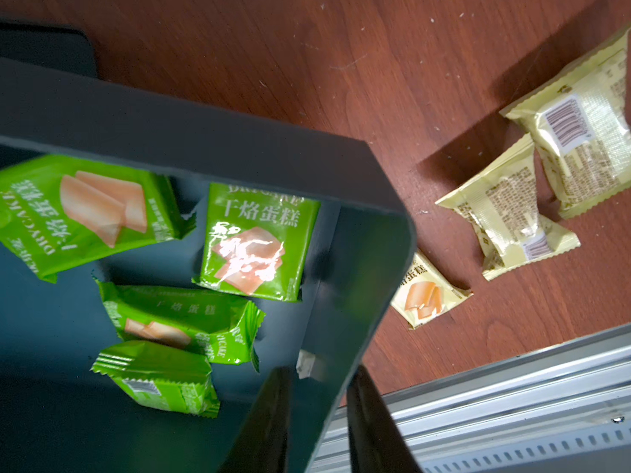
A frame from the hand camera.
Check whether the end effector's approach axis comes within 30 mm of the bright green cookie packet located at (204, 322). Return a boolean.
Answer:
False
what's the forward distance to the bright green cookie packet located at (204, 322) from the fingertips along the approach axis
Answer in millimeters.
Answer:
~46 mm.
